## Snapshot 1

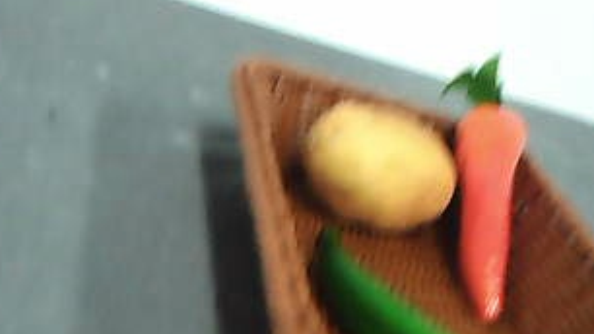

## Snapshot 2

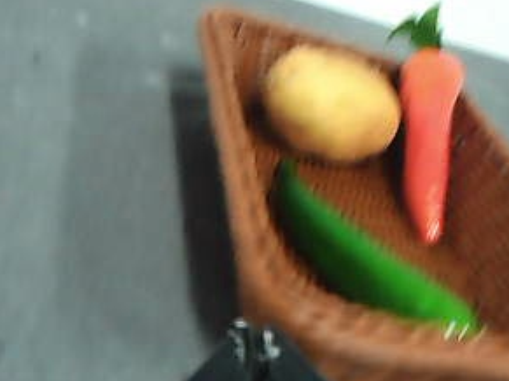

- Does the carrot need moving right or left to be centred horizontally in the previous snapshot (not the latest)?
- left
